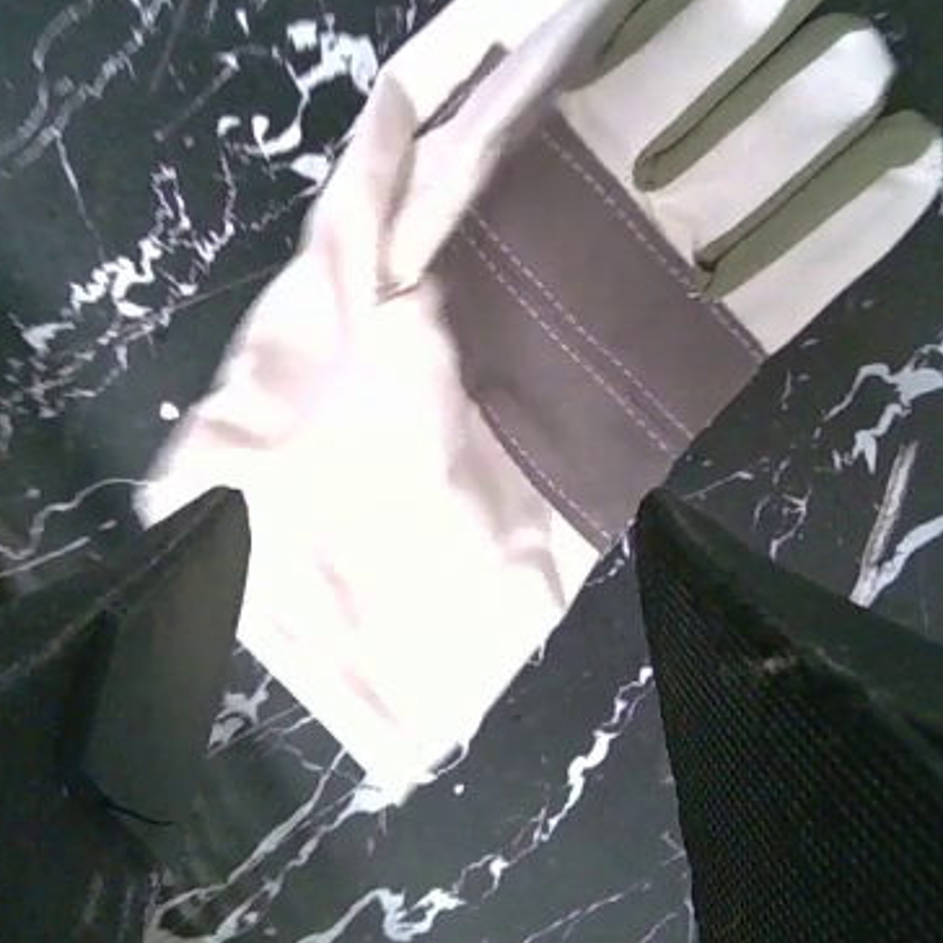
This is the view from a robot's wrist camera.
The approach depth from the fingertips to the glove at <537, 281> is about 11.7cm.
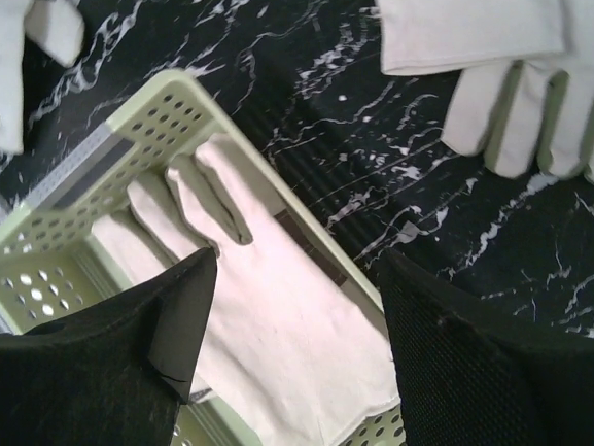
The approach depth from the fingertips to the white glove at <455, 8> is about 22.9cm.
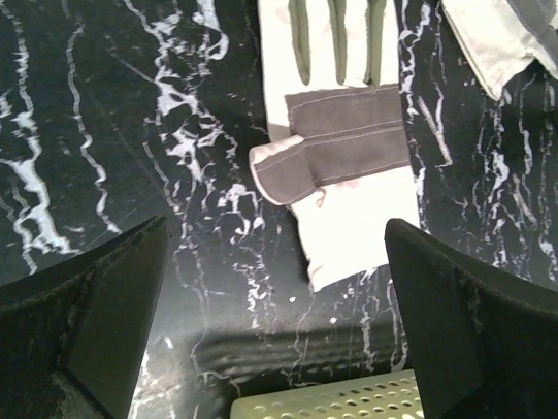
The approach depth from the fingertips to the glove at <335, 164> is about 14.1cm.
